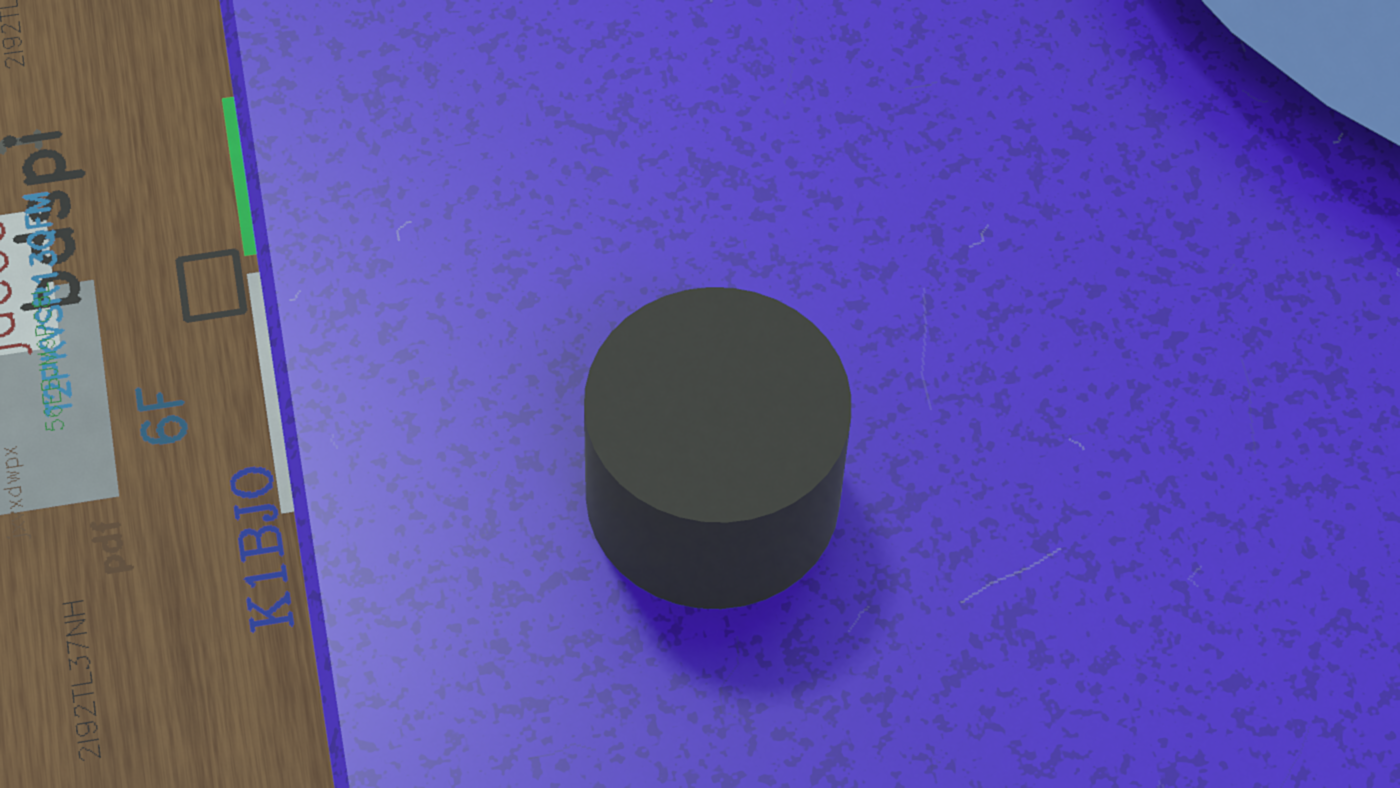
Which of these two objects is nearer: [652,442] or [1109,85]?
[652,442]

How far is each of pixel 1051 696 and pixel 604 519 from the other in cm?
6.5

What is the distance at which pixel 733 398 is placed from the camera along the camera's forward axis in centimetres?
43.0

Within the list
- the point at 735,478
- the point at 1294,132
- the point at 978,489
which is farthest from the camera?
the point at 1294,132

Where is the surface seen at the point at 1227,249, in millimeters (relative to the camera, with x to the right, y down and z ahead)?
(76, -21, 474)

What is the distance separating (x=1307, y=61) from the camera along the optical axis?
47.3cm

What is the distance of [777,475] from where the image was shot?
425 millimetres

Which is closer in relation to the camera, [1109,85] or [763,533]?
[763,533]

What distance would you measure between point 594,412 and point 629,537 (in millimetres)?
18

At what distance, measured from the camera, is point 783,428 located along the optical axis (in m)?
0.428

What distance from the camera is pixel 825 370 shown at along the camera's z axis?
43.3 centimetres

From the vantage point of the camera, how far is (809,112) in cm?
48.4

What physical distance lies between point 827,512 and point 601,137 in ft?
0.248

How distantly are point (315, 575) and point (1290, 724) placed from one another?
133 millimetres

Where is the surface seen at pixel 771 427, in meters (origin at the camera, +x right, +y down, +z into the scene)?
(0.009, 0.004, 0.428)

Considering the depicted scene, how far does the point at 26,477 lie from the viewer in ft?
4.953

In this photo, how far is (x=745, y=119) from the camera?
0.483 m
